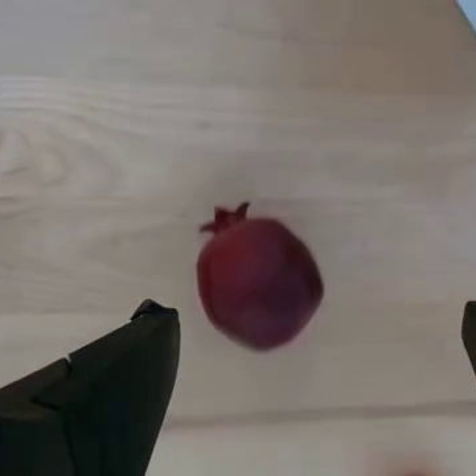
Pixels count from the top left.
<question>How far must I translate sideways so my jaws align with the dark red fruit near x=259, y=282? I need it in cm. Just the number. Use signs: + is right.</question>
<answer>-1.7</answer>
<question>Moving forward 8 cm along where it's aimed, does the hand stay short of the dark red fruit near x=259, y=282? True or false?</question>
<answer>false</answer>
